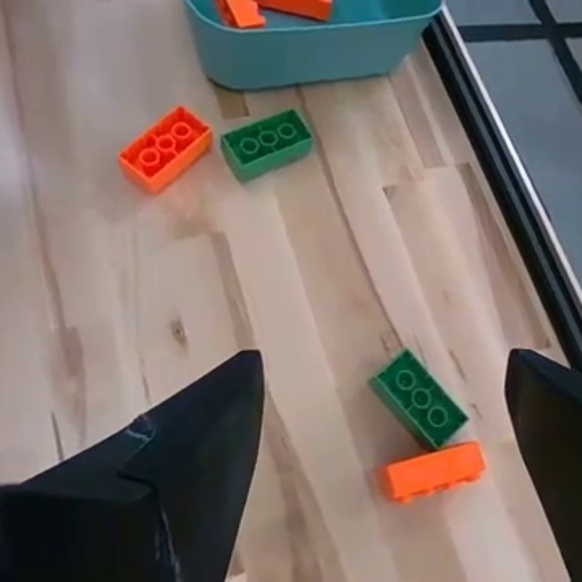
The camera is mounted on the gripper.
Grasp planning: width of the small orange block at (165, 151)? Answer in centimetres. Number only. 3.8
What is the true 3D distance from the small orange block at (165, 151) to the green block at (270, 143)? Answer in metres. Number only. 0.078
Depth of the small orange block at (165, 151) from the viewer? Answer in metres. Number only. 0.375
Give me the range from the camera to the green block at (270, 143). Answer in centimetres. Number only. 40.4
